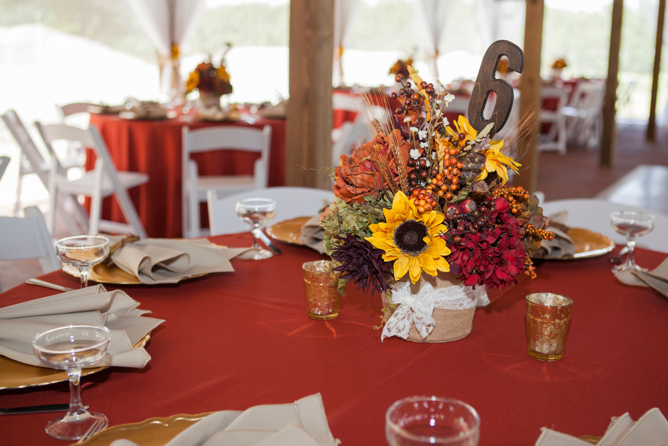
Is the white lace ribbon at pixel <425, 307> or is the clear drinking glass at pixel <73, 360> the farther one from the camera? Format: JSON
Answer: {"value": "white lace ribbon"}
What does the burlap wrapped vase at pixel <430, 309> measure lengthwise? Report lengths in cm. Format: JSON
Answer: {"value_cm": 15.0}
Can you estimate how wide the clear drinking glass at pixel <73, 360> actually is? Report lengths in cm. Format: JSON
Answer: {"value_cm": 7.7}
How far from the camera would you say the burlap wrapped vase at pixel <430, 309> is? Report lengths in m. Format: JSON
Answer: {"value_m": 1.304}
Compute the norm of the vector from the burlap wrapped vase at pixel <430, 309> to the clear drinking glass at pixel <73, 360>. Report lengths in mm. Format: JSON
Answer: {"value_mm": 507}
